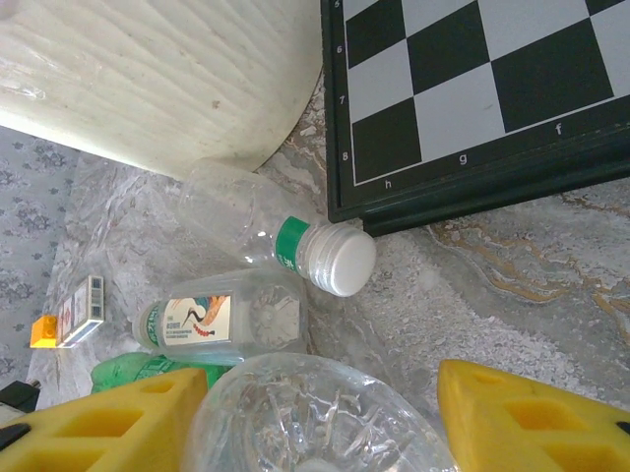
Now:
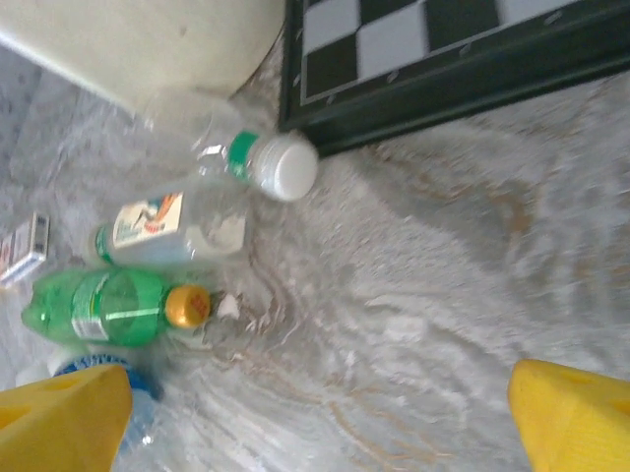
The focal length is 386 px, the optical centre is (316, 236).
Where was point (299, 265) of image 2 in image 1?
[364, 363]
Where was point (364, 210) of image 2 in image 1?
[436, 304]
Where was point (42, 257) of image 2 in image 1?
[100, 320]
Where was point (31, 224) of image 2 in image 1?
[87, 289]
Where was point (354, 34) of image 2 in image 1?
[413, 105]
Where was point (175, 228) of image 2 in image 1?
[226, 337]
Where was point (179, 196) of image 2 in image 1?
[227, 299]
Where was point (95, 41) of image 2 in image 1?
[128, 130]
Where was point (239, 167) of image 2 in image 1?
[289, 260]
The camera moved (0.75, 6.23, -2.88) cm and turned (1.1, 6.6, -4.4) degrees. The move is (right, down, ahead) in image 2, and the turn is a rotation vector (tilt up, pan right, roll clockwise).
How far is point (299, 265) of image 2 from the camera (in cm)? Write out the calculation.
Same point in image 1: (364, 363)
Lens distortion: small
Corrected for the turn = (364, 363) rotated by (-1.1, -6.6, 4.4) degrees = (309, 372)
Parallax in y = 372 - 265 = 107 px
Pixels from centre = 372 - 236 = 136 px
Depth = (focal length * move down - pixels from centre * move ahead) / parallax = (386 * 6.23 - 136 * (-2.88)) / 107 = (2404.78 - (-391.68)) / 107 = 2796.46 / 107 = 26.1 cm
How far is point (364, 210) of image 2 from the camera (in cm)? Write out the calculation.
Same point in image 1: (436, 304)
Lens distortion: small
Corrected for the turn = (436, 304) rotated by (-1.1, -6.6, 4.4) degrees = (383, 317)
Parallax in y = 317 - 210 = 107 px
Pixels from centre = 317 - 236 = 81 px
Depth = (focal length * move down - pixels from centre * move ahead) / parallax = (386 * 6.23 - 81 * (-2.88)) / 107 = (2404.78 - (-233.28)) / 107 = 2638.06 / 107 = 24.7 cm
